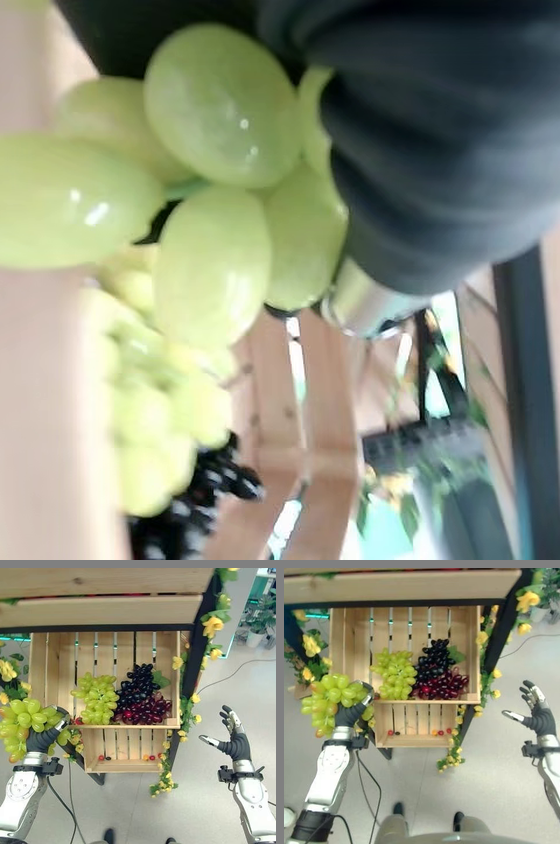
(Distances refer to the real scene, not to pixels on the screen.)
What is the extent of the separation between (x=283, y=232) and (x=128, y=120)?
3.8 centimetres

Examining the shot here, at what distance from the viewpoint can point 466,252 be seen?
0.061m

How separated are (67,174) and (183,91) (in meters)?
0.025

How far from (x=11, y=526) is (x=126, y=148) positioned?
8.7 centimetres

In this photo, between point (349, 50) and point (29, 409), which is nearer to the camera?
point (349, 50)

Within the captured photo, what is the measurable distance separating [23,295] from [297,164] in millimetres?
65

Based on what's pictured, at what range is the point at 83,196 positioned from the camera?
0.063 m

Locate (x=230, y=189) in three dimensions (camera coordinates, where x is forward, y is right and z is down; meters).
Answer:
(0.077, -0.010, -0.019)

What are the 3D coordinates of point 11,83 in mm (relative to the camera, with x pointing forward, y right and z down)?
(73, -53, -39)

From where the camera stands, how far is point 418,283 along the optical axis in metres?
0.073

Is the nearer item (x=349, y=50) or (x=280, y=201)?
(x=349, y=50)

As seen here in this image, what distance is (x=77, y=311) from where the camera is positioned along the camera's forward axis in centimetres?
7.8

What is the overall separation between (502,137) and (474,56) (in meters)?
0.010

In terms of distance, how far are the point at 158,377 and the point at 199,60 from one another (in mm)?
120

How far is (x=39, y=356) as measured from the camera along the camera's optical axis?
78mm

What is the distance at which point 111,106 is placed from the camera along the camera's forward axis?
73 mm

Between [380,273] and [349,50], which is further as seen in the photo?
[380,273]

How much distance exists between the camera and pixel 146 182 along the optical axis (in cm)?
7.4

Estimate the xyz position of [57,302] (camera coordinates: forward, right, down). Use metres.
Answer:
(0.077, -0.048, 0.005)

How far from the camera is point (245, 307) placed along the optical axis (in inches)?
2.97

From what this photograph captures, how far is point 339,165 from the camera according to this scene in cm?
6.6
